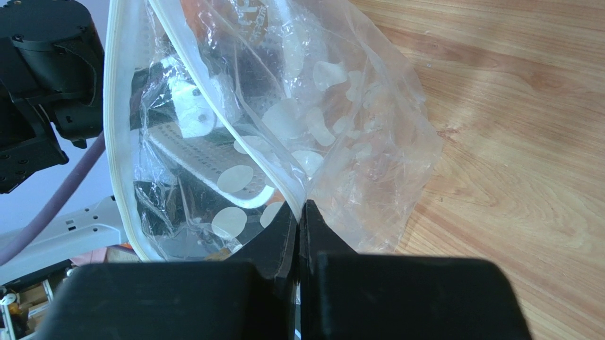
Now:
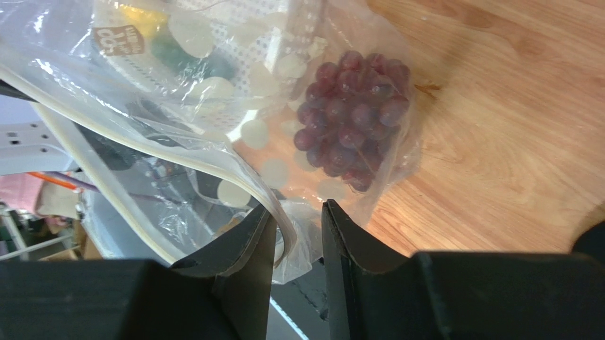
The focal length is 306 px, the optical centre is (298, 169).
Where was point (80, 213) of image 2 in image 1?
hidden
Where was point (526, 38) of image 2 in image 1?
[539, 72]
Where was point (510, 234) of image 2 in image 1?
[570, 283]
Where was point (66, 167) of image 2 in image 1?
[120, 239]
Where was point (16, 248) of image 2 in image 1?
hidden
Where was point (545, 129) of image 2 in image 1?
[585, 164]
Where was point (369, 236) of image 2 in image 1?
on the gripper
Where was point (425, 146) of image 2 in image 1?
[453, 191]
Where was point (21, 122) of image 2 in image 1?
[81, 204]
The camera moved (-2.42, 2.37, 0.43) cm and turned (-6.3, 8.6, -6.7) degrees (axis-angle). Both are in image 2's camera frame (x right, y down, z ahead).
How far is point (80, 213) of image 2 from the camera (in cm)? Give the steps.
In image 1: hidden, so can't triangulate
Depth ≈ 91.6 cm
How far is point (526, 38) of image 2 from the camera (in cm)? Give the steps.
In image 1: (539, 72)
Lens distortion: small
Without the rotation = (539, 72) rotated by (6.3, -8.6, 6.7) degrees = (489, 70)
Disparity in x = 489 - 526 = -37 px
Pixels from centre = 489 - 298 = 191 px
Depth = (focal length × move right - pixels from centre × move ahead) / disparity = (306 × (-2.42) - 191 × 0.43) / (-37) = (-740.52 - 82.13) / (-37) = -822.65 / (-37) = 22.2 cm
